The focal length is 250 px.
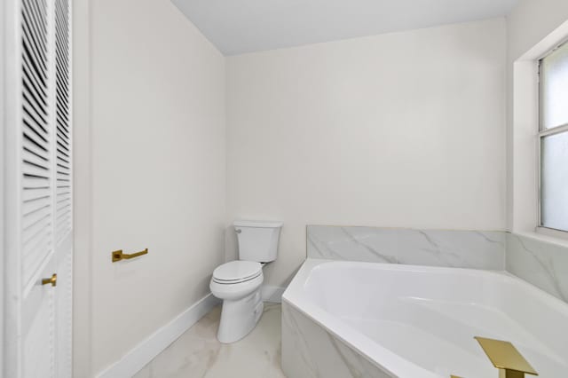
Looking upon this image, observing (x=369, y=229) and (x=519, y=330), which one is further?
(x=369, y=229)

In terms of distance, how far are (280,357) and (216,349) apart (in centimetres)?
44

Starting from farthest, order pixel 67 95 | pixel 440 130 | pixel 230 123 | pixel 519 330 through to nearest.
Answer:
pixel 230 123
pixel 440 130
pixel 519 330
pixel 67 95

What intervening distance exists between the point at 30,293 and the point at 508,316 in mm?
2397

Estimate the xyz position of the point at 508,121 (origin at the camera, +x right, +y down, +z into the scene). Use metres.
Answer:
(1.72, -0.52, 1.91)

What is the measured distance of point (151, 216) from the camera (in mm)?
1624

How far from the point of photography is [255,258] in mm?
2318

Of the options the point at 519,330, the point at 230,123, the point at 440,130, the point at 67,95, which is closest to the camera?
the point at 67,95

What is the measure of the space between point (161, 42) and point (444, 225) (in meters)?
2.56

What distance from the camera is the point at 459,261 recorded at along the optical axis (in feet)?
6.61

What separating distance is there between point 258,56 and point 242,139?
32.7 inches

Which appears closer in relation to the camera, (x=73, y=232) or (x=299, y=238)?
(x=73, y=232)

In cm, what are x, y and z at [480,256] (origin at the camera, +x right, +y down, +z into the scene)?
(156, 54, 198)

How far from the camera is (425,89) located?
208cm

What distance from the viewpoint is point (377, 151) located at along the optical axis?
2184 millimetres

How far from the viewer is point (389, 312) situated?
6.21 feet

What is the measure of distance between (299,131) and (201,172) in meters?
0.97

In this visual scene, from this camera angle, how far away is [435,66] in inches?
80.9

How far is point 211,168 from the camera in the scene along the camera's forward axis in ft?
7.63

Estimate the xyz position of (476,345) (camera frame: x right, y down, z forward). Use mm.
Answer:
(1184, 966, 1539)

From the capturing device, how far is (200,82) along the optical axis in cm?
215

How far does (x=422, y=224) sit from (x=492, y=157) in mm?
733

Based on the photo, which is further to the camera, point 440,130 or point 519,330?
point 440,130
